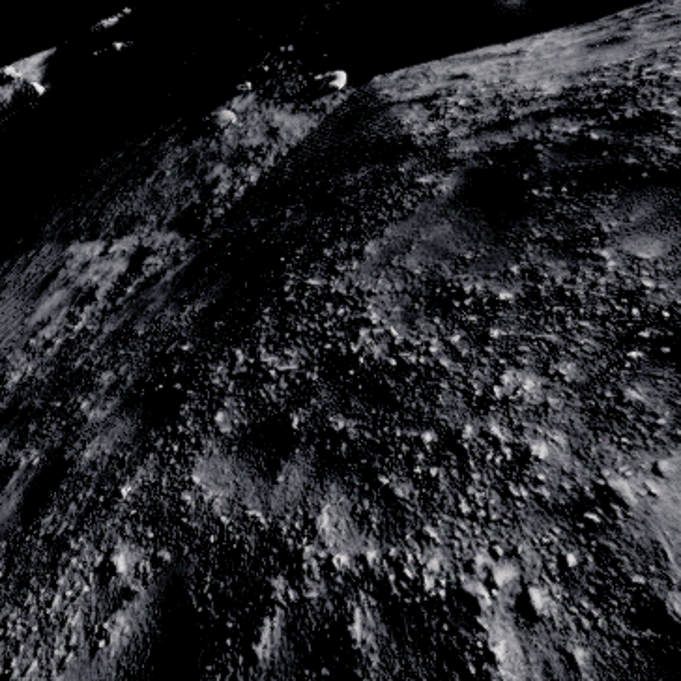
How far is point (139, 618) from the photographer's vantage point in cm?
290

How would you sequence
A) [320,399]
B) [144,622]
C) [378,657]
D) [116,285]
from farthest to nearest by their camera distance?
[116,285] → [320,399] → [144,622] → [378,657]

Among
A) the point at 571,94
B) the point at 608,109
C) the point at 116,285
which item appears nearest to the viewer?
the point at 608,109

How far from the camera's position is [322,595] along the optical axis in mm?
2582

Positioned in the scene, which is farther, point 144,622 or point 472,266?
point 472,266

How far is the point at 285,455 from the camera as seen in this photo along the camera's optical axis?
3366mm

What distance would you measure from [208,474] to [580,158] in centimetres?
359

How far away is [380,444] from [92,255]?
8.82m

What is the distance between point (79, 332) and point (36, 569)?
15.6 feet

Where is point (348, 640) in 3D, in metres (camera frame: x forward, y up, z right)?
(2.38, -1.13, 0.02)

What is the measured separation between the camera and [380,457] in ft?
9.98

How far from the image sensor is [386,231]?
16.8 ft

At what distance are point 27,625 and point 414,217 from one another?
3.91 m

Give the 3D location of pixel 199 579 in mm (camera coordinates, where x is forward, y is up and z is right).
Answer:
(2946, -1139, -689)

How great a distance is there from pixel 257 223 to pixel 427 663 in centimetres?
633

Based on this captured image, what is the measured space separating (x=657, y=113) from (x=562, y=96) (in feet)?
4.75

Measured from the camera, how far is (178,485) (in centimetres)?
357

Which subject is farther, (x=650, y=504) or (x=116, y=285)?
(x=116, y=285)

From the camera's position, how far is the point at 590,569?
86.8 inches

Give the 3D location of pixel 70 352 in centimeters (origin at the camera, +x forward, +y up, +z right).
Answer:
(710, -13, -329)

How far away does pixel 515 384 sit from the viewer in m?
3.04

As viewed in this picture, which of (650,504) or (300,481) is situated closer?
(650,504)

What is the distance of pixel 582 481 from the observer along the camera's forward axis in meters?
2.47
